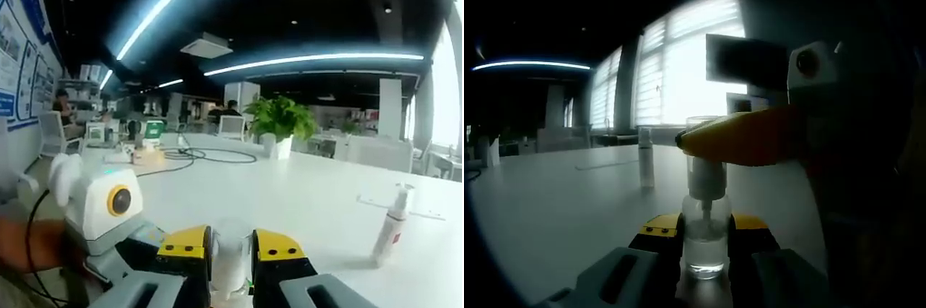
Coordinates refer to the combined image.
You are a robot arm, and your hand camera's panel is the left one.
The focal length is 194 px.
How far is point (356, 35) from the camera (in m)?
2.481
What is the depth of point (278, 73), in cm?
496.9
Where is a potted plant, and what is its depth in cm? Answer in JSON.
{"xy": [280, 120], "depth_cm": 86.3}
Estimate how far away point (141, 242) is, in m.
0.148
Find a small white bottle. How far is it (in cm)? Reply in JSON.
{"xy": [390, 221], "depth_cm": 17.4}
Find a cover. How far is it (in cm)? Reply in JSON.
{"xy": [230, 252], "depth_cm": 10.0}
